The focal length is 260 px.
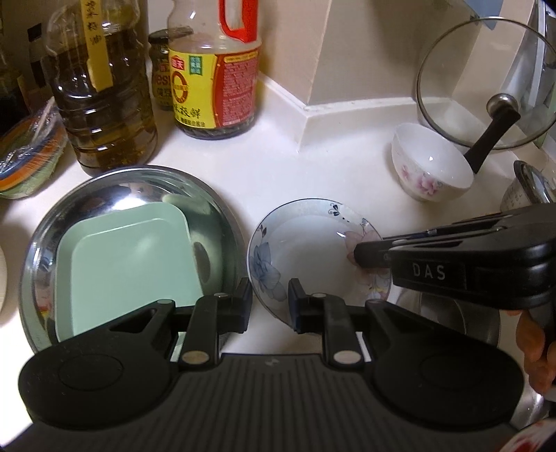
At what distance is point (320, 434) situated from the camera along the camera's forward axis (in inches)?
1.42

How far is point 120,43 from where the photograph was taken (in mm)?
168

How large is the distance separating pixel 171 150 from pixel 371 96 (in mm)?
291

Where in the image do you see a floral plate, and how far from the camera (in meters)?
[313, 257], 0.188 meters

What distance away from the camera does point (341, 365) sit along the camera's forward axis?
57mm

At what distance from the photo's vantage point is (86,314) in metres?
0.170

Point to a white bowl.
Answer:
[431,163]

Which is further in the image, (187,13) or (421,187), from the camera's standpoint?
(421,187)

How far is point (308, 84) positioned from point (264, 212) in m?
0.159

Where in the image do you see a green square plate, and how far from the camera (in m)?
[132,257], 0.208 m

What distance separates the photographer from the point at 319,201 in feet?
0.628

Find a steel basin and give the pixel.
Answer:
(45, 236)

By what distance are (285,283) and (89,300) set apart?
0.559ft

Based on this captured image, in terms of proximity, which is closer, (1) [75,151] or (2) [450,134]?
(1) [75,151]

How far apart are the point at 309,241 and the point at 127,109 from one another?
222 millimetres

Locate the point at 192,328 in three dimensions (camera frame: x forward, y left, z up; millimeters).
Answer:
(75, 25, -34)

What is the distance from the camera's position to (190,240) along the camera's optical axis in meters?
0.214

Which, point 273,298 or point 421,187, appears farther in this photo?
point 421,187

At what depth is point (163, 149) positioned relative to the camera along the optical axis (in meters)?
0.299

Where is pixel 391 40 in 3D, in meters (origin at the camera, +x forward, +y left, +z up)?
(0.254, -0.159, 0.239)

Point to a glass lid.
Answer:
[480,80]

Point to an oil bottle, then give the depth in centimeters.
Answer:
(104,87), 17.8 centimeters

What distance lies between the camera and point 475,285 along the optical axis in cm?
6.9
